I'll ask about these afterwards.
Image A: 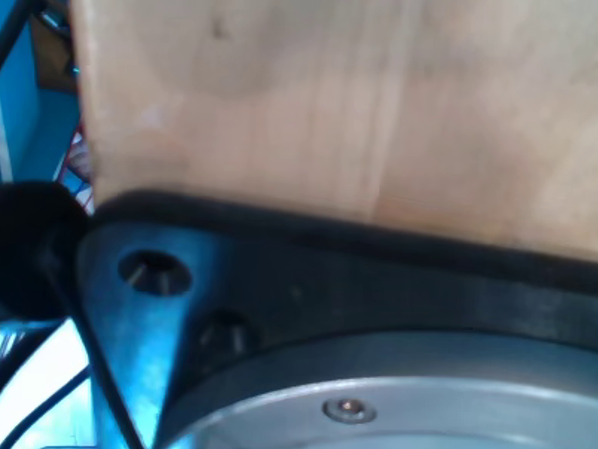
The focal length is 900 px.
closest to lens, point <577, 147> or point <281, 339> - Point <577, 147>
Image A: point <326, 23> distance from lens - 11.0 cm
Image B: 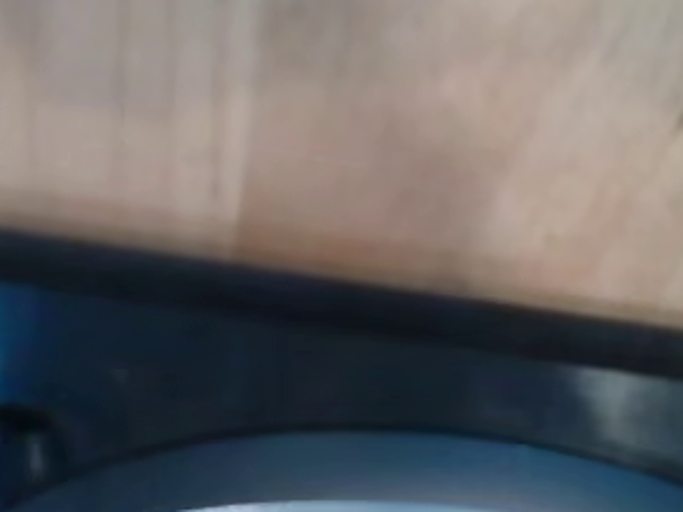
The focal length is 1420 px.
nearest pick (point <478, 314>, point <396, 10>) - Point <396, 10>
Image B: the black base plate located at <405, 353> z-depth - 13.5 cm
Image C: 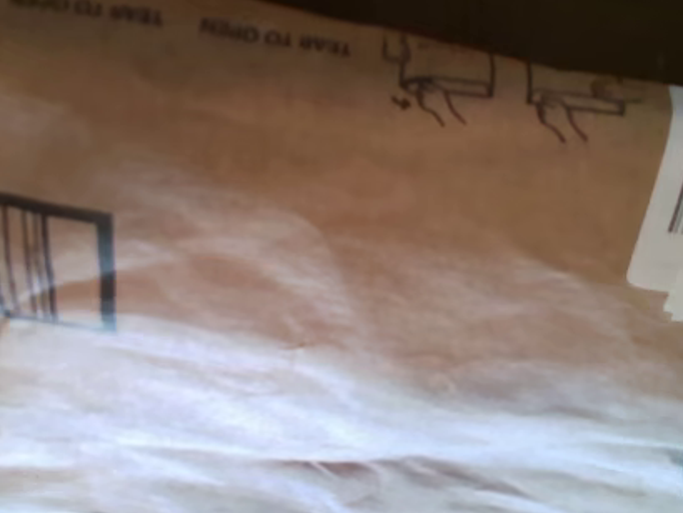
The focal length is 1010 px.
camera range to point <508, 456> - 27.4 cm
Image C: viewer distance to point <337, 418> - 23.9 cm
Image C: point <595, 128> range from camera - 17.8 cm
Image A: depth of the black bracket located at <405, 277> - 13.8 cm
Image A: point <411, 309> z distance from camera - 14.3 cm
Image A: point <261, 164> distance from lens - 13.0 cm
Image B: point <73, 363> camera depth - 13.9 cm
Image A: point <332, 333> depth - 15.1 cm
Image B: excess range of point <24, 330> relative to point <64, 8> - 2.2 cm
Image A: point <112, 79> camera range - 12.1 cm
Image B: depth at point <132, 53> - 11.7 cm
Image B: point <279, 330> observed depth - 13.4 cm
